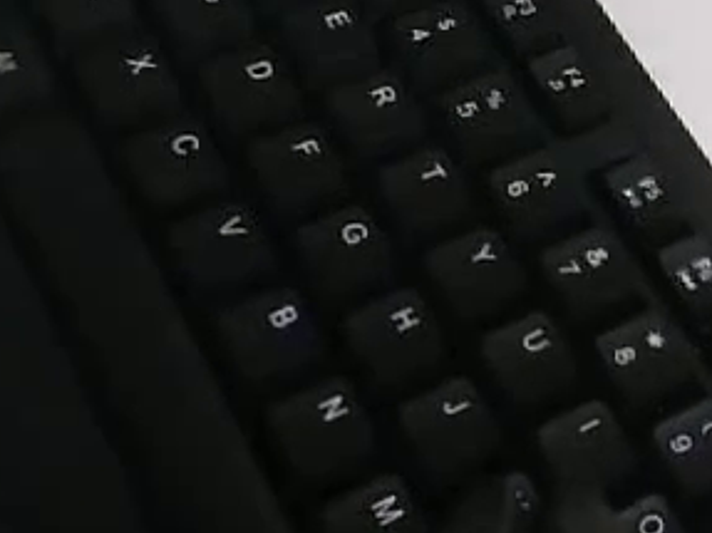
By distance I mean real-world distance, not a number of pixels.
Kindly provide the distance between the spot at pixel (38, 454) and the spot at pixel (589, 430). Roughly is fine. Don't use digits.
Four inches.
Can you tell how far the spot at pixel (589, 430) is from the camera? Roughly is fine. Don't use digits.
Eight inches.
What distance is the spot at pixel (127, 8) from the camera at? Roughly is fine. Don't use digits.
Ten inches.
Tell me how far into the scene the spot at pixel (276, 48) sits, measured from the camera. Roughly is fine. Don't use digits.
Ten inches.
